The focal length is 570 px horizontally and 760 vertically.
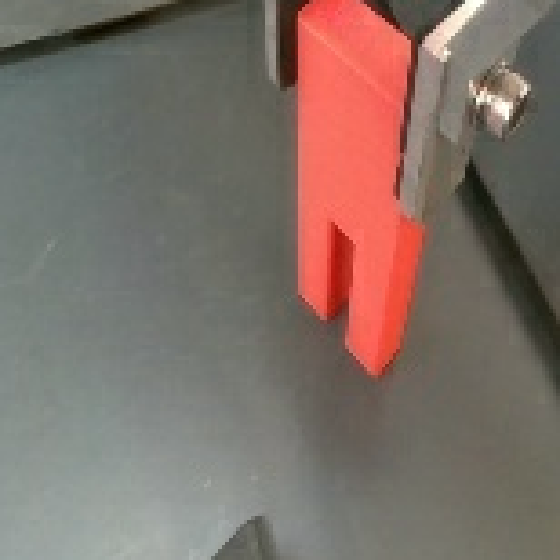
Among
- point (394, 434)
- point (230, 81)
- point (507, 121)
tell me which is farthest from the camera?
point (230, 81)

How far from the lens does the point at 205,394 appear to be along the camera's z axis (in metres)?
0.209

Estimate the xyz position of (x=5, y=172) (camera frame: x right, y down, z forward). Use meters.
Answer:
(-0.118, -0.035, 0.253)

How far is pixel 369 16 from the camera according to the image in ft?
0.477

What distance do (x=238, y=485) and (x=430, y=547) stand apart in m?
0.065

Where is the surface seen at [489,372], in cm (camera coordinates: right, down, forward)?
(7.8, 2.6, 20.8)

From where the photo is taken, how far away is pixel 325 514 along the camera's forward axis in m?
0.190

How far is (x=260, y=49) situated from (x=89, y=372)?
0.469ft

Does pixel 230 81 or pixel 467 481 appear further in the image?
pixel 230 81

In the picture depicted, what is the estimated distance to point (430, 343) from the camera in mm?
214

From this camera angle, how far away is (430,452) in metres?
0.197

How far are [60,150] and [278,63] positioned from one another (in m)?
0.143

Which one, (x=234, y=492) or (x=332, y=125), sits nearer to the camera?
(x=332, y=125)

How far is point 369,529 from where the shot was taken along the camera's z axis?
188 mm

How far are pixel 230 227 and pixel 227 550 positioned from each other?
0.107m

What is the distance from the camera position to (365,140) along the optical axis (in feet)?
0.485

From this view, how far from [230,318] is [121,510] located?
6.3 cm

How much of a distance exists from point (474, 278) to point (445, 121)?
0.122 metres

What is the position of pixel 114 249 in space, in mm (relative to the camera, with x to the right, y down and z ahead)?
(-66, -10, 236)

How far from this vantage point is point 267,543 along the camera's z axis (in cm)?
15.3

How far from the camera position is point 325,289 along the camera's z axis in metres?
0.206

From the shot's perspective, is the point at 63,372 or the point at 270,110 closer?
the point at 63,372

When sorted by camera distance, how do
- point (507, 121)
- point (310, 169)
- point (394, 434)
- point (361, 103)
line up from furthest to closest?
1. point (394, 434)
2. point (310, 169)
3. point (361, 103)
4. point (507, 121)
